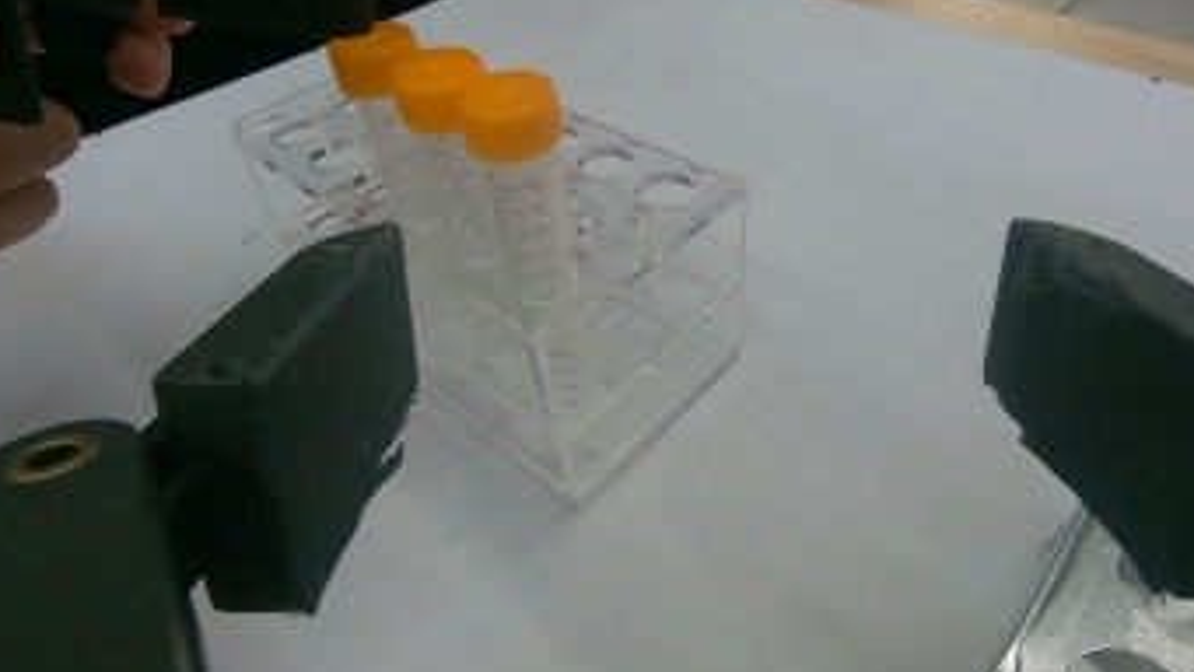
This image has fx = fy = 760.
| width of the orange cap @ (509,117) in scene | 0.02 m. |
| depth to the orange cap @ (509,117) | 0.15 m. |
